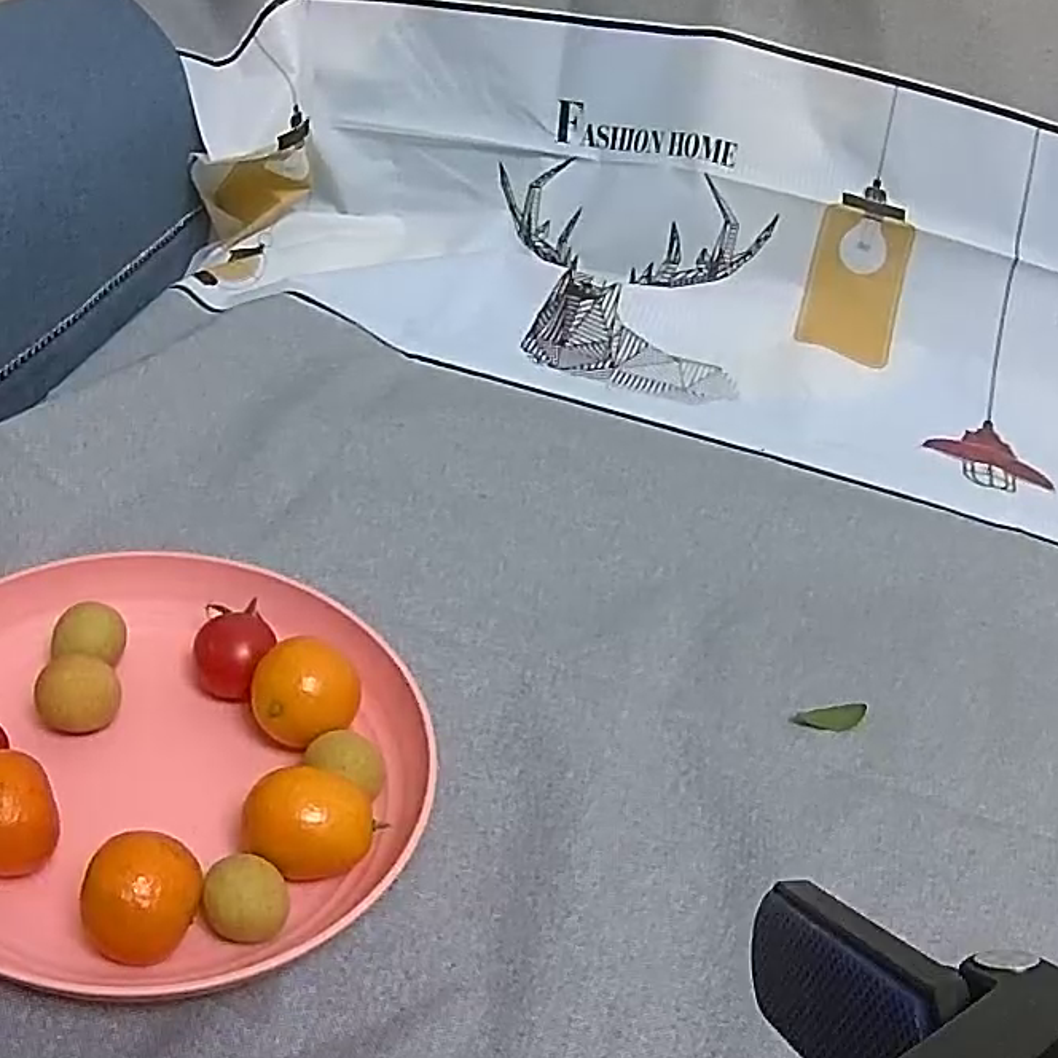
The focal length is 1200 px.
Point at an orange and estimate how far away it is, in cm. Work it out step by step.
Position in the image: (144, 885)
Edges: (83, 876), (194, 918)
Size in the image = sqrt((194 - 83)^2 + (918 - 876)^2) = 119 px
Actual size: about 3.4 cm
Distance from the camera = focal length * actual size / size in the image = 1200 * 3.4 / 119 = 34.3 cm
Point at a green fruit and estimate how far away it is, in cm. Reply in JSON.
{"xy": [241, 891], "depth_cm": 34.6}
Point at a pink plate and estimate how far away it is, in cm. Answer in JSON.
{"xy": [180, 756], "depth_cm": 40.9}
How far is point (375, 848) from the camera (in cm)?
37.2
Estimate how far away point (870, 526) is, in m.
0.550
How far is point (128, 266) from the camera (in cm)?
65.1
